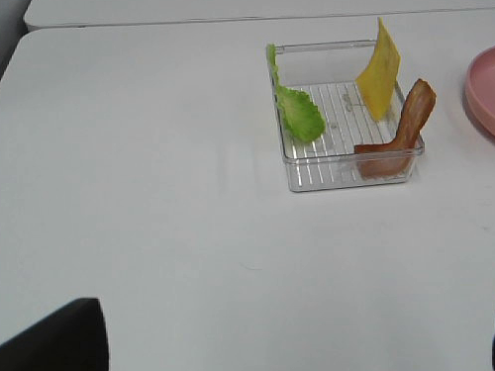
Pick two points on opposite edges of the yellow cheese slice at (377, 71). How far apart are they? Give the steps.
Physical size ≈ 8.7 cm
Edges: (368, 110), (387, 31)
Apparent size = √((387 - 368)² + (110 - 31)²) = 81 px
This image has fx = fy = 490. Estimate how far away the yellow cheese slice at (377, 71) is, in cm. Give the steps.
Depth = focal length × physical size / apparent size = 490 × 8.7 / 81 = 52.6 cm
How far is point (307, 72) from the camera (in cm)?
58.6
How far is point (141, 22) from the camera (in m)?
0.680
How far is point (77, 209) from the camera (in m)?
0.459
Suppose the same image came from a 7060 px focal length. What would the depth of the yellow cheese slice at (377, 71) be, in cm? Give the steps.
Depth = focal length × physical size / apparent size = 7060 × 8.7 / 81 = 758.3 cm
